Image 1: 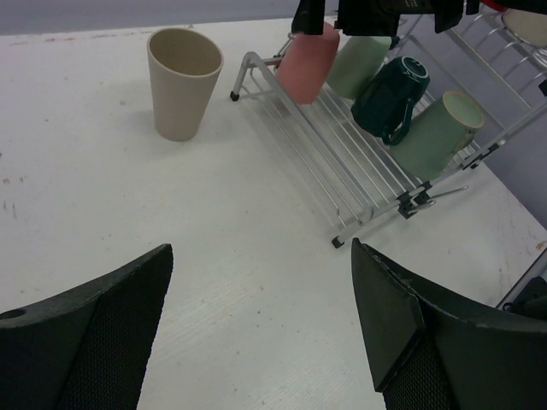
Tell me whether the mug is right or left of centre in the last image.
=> right
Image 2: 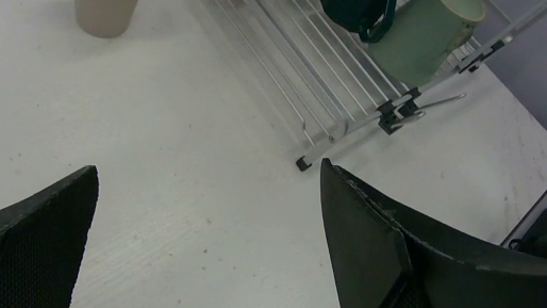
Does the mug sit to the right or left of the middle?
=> right
